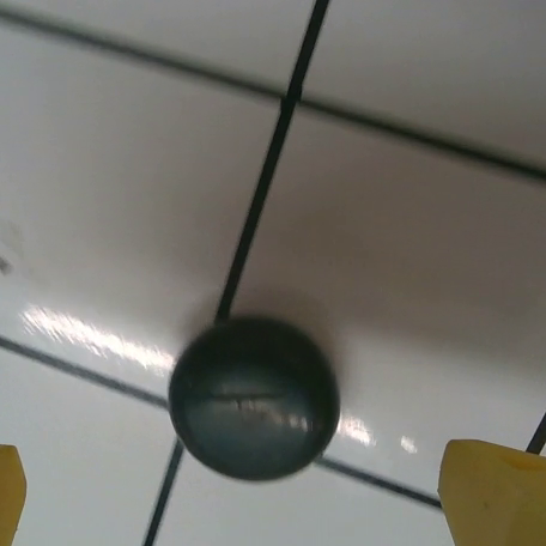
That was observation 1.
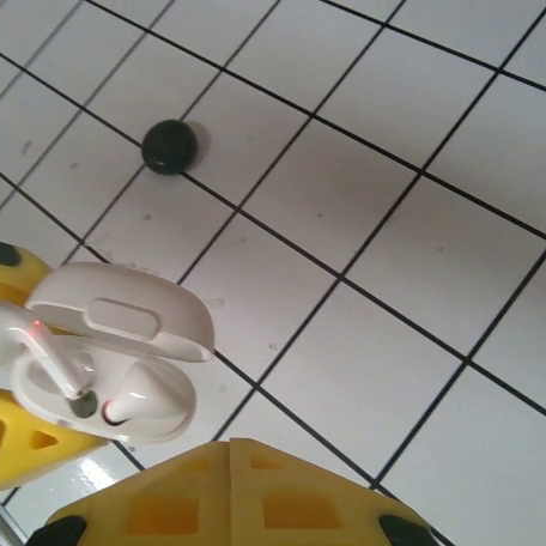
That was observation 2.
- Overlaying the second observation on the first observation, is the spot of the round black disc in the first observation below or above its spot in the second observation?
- Below.
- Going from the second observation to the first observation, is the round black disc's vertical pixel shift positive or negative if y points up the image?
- Negative.
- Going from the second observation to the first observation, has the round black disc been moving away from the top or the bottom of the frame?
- The top.
